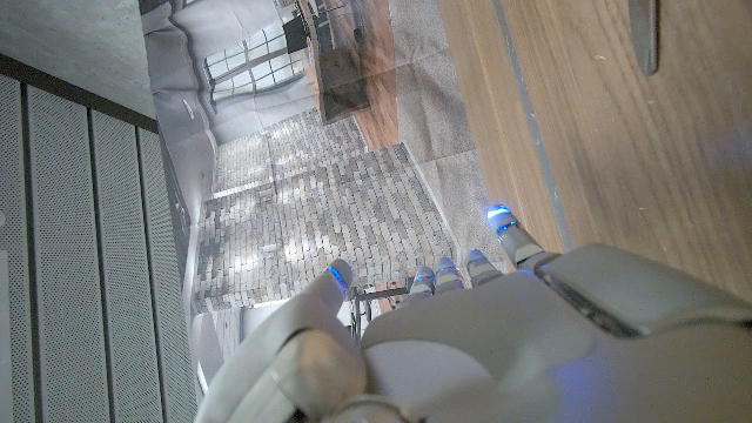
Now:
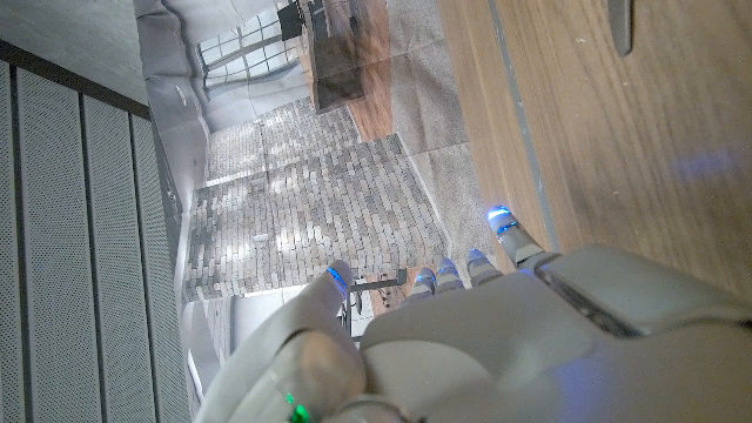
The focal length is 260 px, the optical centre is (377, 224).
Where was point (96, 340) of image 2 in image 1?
[105, 352]
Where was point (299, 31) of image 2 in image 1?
[303, 43]
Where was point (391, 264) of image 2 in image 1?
[400, 273]
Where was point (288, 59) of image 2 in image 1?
[294, 71]
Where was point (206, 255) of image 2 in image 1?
[214, 267]
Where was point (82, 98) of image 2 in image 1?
[91, 113]
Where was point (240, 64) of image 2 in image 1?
[246, 77]
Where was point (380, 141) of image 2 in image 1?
[386, 150]
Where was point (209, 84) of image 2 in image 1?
[216, 97]
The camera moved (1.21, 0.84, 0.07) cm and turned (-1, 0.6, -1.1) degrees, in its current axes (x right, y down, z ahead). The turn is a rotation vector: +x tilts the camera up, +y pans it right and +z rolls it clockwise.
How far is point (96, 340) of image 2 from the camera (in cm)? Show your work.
In image 1: (105, 352)
Lens distortion: small, but non-square pixels can throw off triangulation
Estimated depth ≈ 109.5 cm
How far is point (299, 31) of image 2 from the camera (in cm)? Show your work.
In image 1: (303, 43)
Lens distortion: small, but non-square pixels can throw off triangulation
Estimated depth ≈ 65.5 cm
